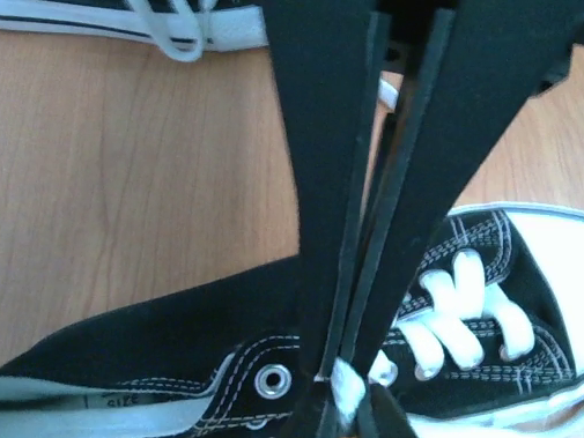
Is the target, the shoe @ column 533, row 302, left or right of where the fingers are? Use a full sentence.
Relative to my fingers, the shoe @ column 533, row 302 is on my right.

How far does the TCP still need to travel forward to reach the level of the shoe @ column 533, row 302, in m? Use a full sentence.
The gripper's remaining advance to be level with the shoe @ column 533, row 302 is 0.066 meters.

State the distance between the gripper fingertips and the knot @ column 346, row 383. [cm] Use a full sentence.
The straight-line distance between the gripper tips and the knot @ column 346, row 383 is 1.6 centimeters.

